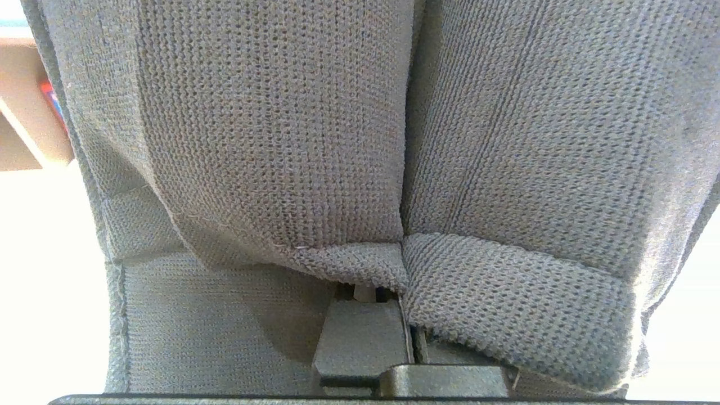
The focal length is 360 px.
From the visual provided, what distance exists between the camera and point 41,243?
0.85 meters

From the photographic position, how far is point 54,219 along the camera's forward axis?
0.90 metres

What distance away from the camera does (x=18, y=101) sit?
0.79 meters

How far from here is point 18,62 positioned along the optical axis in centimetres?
79.0

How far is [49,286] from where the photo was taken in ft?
2.59

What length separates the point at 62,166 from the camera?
2.979 feet
